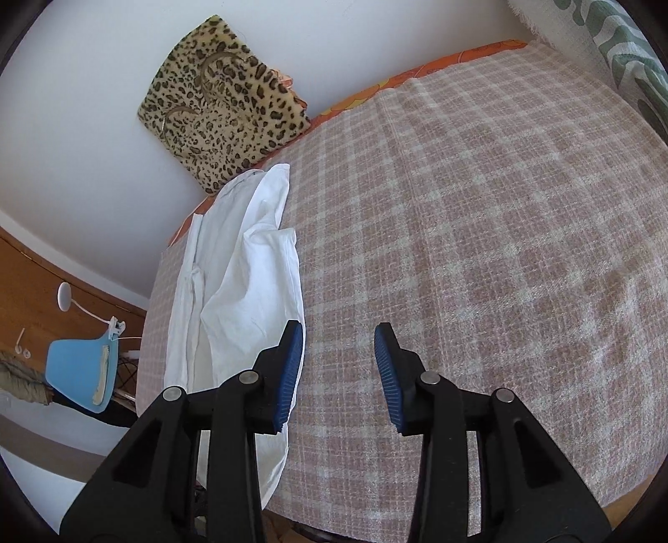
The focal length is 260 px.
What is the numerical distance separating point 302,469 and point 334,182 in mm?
329

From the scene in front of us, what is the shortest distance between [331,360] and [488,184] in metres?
0.212

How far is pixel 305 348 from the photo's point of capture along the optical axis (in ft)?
0.774

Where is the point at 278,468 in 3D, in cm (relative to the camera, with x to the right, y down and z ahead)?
(-5.5, 19.9, 18.9)

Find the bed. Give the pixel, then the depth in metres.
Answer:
(480,251), 0.179 metres

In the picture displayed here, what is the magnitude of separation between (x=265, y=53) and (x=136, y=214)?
0.828 meters

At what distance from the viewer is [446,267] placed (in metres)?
0.191

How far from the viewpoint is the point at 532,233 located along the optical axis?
0.511 feet

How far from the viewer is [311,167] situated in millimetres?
375

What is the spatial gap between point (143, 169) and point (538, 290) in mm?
973

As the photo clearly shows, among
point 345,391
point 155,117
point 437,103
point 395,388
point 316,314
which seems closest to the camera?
point 395,388

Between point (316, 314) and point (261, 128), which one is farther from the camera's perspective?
point (261, 128)

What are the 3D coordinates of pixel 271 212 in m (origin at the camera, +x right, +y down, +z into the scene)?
(-0.089, -0.072, 0.349)

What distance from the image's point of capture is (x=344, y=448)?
170 mm

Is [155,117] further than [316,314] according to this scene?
Yes

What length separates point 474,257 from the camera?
0.590 ft

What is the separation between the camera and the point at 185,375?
338 millimetres

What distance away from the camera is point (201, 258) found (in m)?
0.463
